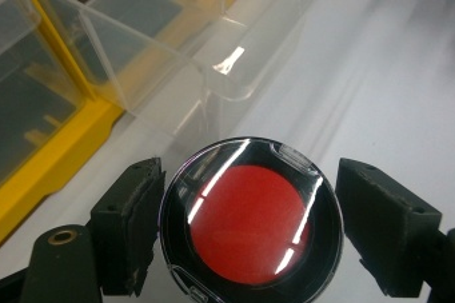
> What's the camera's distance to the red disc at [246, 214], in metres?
Approx. 0.083 m.
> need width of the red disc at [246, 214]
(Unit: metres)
Approx. 0.033 m.
